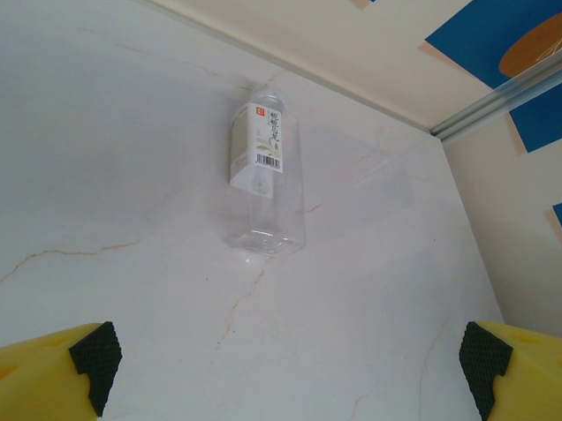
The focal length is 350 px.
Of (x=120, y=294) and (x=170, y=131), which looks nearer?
(x=120, y=294)

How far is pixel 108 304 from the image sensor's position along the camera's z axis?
0.832 feet

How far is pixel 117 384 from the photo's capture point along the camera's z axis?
0.782 ft

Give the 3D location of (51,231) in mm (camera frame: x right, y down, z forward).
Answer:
(-166, 15, 249)

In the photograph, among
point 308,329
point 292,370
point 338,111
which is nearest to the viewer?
point 292,370

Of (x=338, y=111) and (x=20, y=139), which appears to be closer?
(x=20, y=139)

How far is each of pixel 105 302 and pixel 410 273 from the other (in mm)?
397

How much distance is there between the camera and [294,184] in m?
0.399

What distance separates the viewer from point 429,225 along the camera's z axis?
0.581 m

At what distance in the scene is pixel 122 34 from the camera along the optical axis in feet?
1.159

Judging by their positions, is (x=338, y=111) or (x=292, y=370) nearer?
(x=292, y=370)

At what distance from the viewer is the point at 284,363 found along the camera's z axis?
321 millimetres

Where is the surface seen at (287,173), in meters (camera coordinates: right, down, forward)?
(0.007, -0.041, 0.384)

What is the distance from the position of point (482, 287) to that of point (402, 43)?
43.7 centimetres

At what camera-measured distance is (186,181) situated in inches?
13.10

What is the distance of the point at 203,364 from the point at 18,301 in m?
0.137

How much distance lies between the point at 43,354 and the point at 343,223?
398mm

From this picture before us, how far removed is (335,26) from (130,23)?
273mm

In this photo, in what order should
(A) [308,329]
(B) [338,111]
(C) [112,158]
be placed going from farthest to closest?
(B) [338,111] > (A) [308,329] > (C) [112,158]

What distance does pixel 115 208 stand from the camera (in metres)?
0.283

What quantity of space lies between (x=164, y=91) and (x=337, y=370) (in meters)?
0.338

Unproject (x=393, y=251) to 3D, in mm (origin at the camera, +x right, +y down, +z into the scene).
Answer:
(160, 58, 491)

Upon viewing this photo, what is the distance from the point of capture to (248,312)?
319 millimetres
